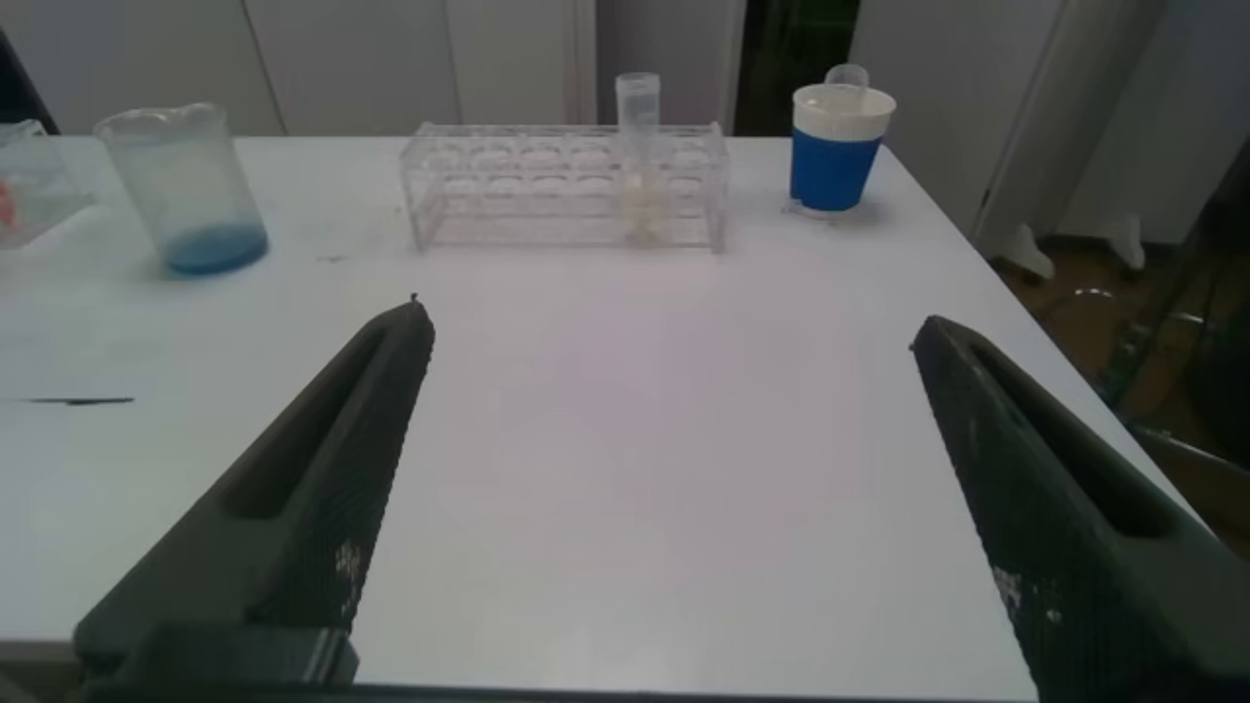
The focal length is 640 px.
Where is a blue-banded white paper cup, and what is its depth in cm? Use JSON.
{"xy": [844, 114], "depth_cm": 47.0}
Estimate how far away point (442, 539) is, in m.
0.29
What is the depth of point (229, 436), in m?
0.34
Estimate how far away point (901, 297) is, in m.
0.44
